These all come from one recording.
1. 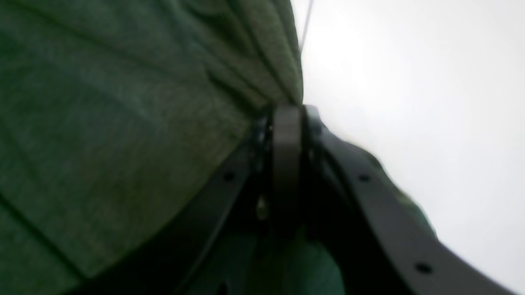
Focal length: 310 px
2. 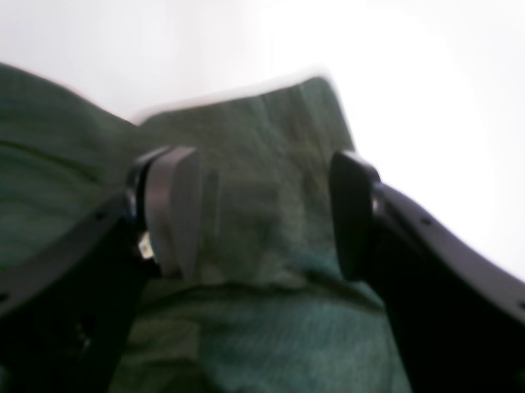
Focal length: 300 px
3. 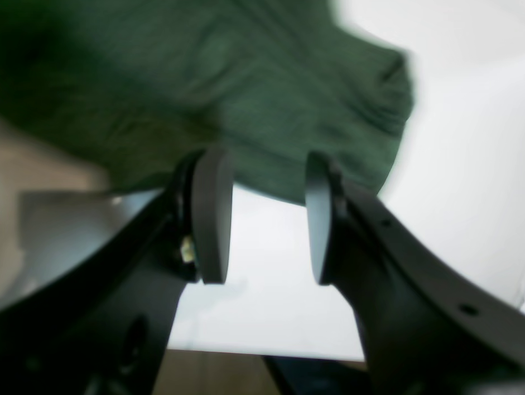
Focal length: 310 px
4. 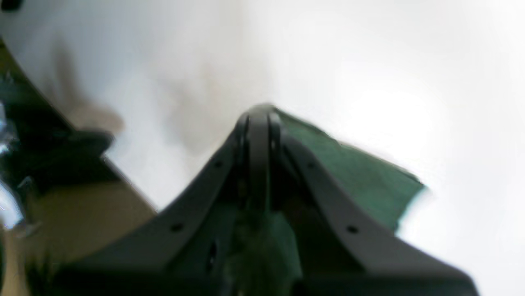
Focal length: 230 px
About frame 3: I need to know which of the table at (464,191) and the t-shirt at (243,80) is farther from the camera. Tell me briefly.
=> The table is further away.
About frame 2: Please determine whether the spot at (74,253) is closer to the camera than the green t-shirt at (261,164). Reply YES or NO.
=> YES.
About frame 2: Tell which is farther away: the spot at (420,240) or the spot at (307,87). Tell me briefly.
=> The spot at (307,87), I'd say.
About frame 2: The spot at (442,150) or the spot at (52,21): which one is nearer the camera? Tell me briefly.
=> The spot at (442,150) sits closer.
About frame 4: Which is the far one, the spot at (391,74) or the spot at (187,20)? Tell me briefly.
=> The spot at (187,20) is the farther one.
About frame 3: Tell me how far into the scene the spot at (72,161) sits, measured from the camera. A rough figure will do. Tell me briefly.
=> About 18 cm from the camera.
